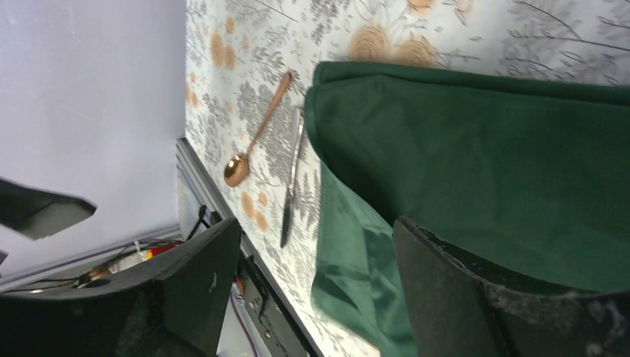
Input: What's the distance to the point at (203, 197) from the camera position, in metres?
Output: The depth is 0.634 m.
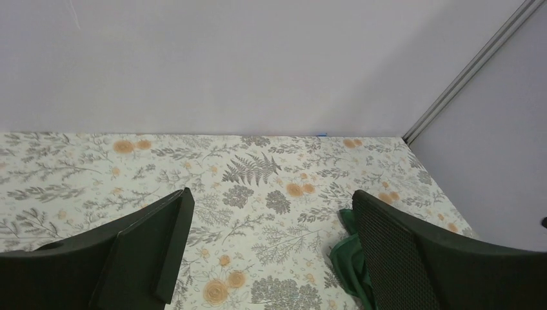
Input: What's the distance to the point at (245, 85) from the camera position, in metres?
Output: The depth is 0.612 m.
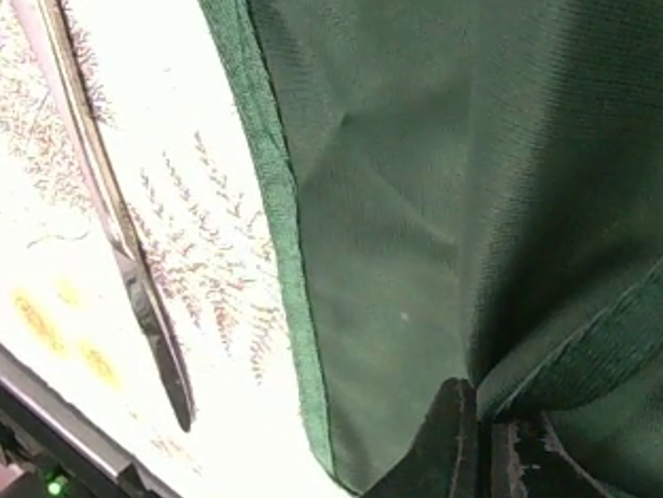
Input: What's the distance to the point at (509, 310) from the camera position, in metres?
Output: The depth is 0.144 m.
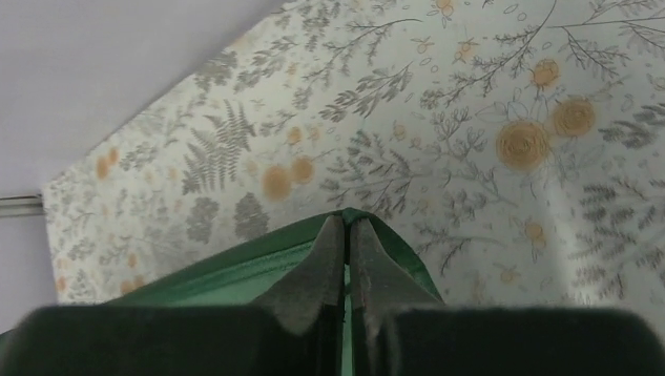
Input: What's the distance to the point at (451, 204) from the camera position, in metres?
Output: The depth is 0.377 m.
